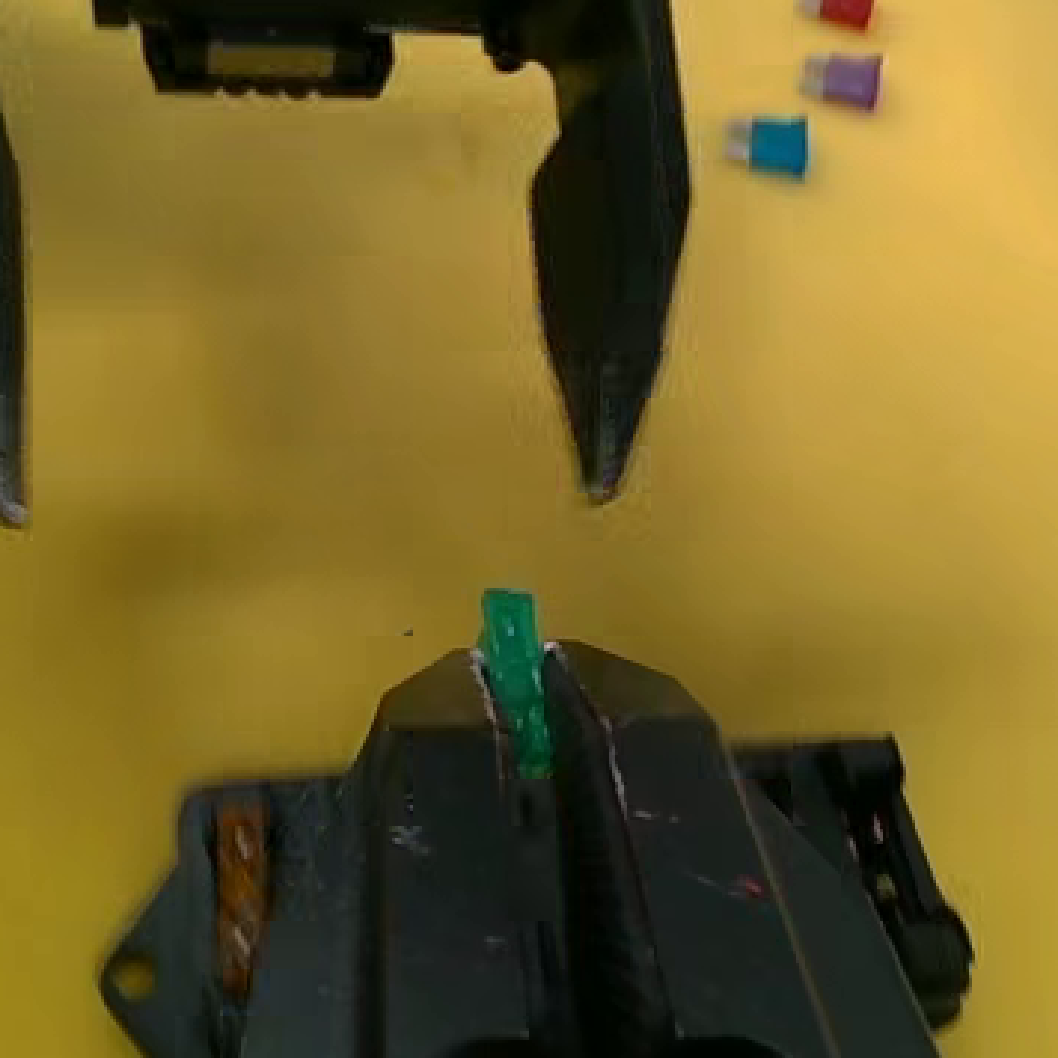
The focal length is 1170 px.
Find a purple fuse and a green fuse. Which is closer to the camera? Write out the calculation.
Purple fuse: pixel (839, 81), depth ~ 28.0 cm
Green fuse: pixel (509, 640), depth ~ 10.4 cm
Comparison: 10.4 < 28.0
Answer: green fuse
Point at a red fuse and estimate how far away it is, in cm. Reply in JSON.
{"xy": [839, 1], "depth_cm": 29.5}
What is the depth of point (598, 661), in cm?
9.7
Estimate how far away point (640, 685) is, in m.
0.088
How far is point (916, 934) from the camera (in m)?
0.137
